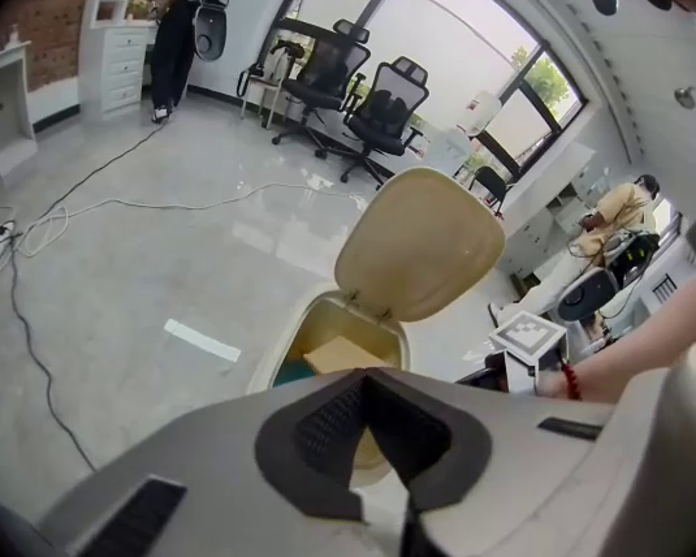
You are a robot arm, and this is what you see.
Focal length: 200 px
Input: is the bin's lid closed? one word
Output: No
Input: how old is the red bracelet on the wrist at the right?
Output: Can't tell the bracelet's age from a photo.
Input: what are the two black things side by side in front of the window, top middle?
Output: office chairs
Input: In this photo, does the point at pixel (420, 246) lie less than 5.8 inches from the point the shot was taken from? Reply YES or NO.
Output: NO
